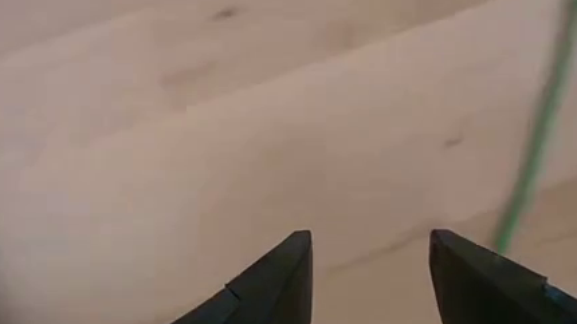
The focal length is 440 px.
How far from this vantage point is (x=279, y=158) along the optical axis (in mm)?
201

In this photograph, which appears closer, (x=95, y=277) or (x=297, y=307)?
(x=297, y=307)

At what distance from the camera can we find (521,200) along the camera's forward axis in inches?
7.96

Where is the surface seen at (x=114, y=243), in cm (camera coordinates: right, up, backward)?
(-7.7, -3.6, -20.0)

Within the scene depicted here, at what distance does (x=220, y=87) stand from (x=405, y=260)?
11.8cm

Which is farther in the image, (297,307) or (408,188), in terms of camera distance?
(408,188)

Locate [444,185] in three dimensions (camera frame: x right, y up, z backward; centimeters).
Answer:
(7.5, -1.1, -20.2)

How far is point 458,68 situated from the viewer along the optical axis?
0.202 meters

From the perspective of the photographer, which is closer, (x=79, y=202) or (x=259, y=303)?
(x=259, y=303)

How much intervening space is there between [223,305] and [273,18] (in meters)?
0.159

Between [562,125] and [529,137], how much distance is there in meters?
0.019

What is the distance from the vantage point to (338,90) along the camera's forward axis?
0.659 feet

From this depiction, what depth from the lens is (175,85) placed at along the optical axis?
20.0 centimetres

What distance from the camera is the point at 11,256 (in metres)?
0.199

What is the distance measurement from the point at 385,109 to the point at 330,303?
3.74 inches

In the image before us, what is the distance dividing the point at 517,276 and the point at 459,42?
0.509ft

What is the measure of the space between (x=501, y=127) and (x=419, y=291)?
0.291 feet

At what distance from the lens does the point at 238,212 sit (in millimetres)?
201

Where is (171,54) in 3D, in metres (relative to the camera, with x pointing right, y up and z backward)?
(-0.051, 0.048, -0.200)

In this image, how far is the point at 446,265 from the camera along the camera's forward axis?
0.091 m

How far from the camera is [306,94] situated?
0.201 m
